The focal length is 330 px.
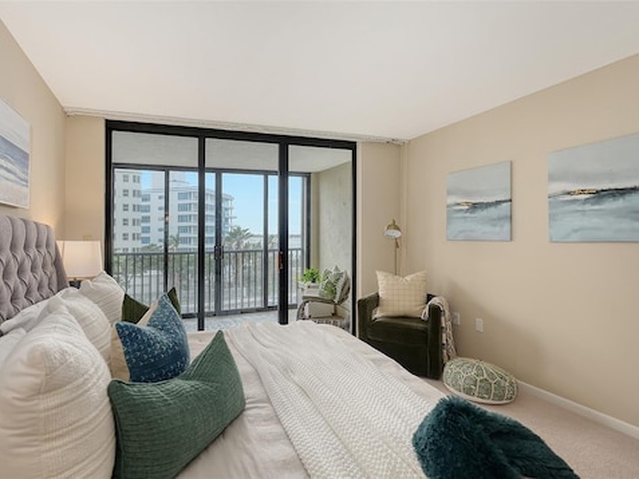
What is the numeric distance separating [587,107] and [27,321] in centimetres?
369

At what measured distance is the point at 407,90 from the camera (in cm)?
275

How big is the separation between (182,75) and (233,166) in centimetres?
145

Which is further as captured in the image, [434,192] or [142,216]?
[434,192]

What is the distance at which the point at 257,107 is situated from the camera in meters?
2.94

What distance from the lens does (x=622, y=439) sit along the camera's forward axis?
7.85 feet

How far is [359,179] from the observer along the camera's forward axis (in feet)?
13.8

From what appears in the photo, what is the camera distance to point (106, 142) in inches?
120

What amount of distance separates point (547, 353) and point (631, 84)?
2.03 metres

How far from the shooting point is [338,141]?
163 inches

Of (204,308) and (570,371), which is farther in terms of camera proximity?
(204,308)

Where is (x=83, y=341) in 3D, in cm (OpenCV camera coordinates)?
(-69, 30, 87)

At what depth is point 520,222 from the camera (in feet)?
10.2

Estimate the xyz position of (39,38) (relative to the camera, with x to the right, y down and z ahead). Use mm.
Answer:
(-1630, -1175, 1710)

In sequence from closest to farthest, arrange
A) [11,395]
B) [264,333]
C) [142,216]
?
[11,395], [264,333], [142,216]

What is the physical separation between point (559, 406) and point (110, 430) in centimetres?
324

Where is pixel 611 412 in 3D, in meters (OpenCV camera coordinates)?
(2.00, 1.21, 2.55)

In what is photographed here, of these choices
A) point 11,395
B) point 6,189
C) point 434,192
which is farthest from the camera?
point 434,192

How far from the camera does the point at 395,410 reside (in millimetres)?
1288

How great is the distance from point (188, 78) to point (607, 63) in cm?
296

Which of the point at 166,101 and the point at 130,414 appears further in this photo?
the point at 166,101

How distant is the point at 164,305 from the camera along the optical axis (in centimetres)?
140

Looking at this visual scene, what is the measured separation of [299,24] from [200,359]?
1787 millimetres
